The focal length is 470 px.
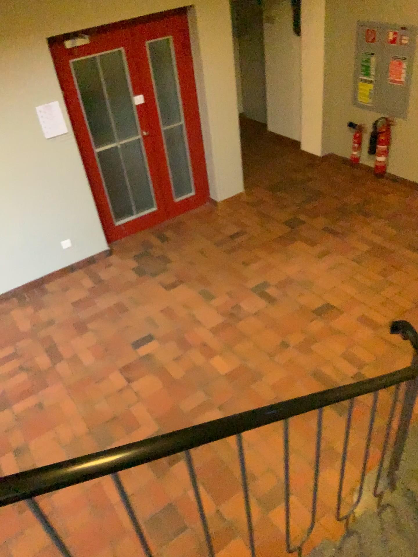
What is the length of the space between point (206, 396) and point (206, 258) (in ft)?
5.95

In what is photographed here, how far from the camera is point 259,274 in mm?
4594

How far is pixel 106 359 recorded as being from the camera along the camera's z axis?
12.8 ft

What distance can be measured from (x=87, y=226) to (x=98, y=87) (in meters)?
1.40

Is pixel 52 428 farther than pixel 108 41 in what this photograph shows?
No

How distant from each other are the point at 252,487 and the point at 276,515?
0.25 m

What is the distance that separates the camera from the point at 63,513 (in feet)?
9.36

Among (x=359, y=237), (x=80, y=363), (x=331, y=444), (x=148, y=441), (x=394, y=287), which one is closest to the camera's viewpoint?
(x=148, y=441)

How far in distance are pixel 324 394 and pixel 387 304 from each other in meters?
2.91

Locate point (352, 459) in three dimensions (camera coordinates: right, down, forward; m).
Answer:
(0.87, 1.12, 2.80)

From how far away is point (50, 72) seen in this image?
13.2 feet

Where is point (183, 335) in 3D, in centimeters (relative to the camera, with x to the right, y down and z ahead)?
(-22, 54, 403)

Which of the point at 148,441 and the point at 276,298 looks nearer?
the point at 148,441

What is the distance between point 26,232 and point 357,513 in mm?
3741

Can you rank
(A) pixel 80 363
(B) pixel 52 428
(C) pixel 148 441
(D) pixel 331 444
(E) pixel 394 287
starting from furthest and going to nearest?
(E) pixel 394 287
(A) pixel 80 363
(B) pixel 52 428
(D) pixel 331 444
(C) pixel 148 441

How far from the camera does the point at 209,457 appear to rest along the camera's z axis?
3059 millimetres

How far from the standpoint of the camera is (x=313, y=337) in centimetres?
381

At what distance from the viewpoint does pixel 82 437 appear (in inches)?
130

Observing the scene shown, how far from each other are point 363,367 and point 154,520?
71.8 inches

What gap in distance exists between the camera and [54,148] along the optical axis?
434 centimetres

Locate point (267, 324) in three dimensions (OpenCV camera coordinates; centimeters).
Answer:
(51, 44, 400)

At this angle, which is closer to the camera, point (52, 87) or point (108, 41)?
point (52, 87)

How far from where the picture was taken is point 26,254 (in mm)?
4664
